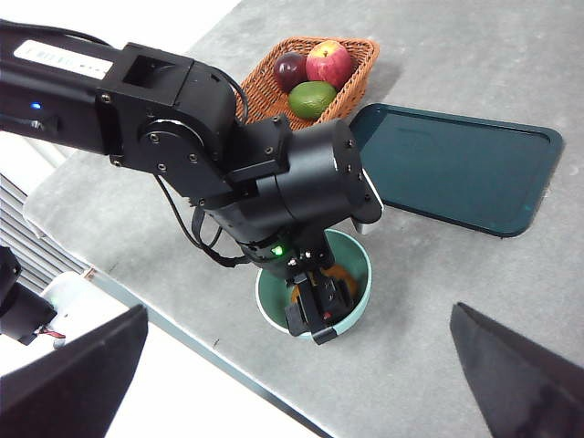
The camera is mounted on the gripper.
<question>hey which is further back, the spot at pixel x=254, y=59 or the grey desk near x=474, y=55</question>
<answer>the spot at pixel x=254, y=59</answer>
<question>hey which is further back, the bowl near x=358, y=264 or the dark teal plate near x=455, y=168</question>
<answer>the dark teal plate</answer>
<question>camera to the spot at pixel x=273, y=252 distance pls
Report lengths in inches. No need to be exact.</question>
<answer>approximately 13in</answer>
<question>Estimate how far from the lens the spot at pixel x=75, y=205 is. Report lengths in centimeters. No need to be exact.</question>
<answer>approximately 70cm</answer>
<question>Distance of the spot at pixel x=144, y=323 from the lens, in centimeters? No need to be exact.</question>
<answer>approximately 12cm</answer>
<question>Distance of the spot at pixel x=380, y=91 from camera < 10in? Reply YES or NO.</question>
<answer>NO</answer>
